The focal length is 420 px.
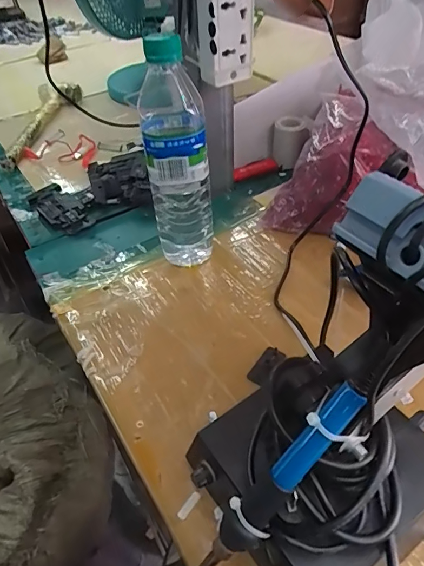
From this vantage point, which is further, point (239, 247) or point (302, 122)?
point (302, 122)

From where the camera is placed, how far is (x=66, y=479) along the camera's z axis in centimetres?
56.6

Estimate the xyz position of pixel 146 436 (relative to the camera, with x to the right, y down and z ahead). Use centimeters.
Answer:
(-5.4, 12.6, 34.5)

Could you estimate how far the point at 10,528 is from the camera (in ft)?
1.531

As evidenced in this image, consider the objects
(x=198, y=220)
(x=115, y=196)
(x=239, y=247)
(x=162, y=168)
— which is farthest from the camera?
(x=115, y=196)

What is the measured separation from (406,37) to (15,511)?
2.596 ft

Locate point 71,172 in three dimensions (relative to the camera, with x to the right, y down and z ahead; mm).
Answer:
(-221, -173, 664)

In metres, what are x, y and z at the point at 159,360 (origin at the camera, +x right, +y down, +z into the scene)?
(-0.048, 0.072, 0.390)

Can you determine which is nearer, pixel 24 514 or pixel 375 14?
pixel 24 514

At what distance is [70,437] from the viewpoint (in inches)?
22.85

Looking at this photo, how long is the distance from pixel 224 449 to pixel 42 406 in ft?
1.364

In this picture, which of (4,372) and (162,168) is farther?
(4,372)

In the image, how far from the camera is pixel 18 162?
0.640 m

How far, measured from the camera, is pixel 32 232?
1.756 ft

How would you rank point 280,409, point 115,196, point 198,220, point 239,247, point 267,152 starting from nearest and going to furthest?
point 280,409
point 198,220
point 239,247
point 115,196
point 267,152

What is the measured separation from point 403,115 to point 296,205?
0.482 ft

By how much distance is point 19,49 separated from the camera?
1003 millimetres

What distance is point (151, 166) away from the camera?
0.404 metres

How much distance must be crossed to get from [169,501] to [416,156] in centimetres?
35.0

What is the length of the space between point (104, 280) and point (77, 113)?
1.601ft

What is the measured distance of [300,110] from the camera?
1.984ft

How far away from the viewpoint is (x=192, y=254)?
48.6 cm

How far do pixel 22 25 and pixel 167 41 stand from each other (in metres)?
0.971
